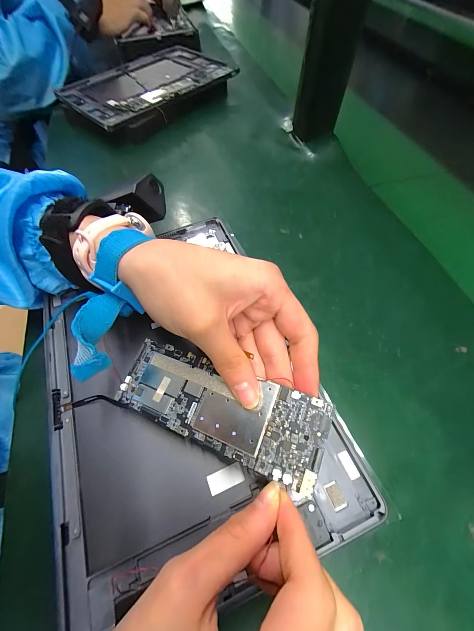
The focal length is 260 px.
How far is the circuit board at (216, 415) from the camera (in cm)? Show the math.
Edges: (138, 355), (322, 457)
Actual size ≈ 12.0 cm
Apparent size = sqrt((322 - 138)^2 + (457 - 355)^2) = 210 px
Distance = focal length * actual size / apparent size = 260 * 12.0 / 210 = 14.9 cm
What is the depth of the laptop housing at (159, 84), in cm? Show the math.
Edges: (57, 94), (239, 69)
Actual size ≈ 30.1 cm
Apparent size = sqrt((239 - 57)^2 + (94 - 69)^2) = 184 px
Distance = focal length * actual size / apparent size = 260 * 30.1 / 184 = 42.5 cm
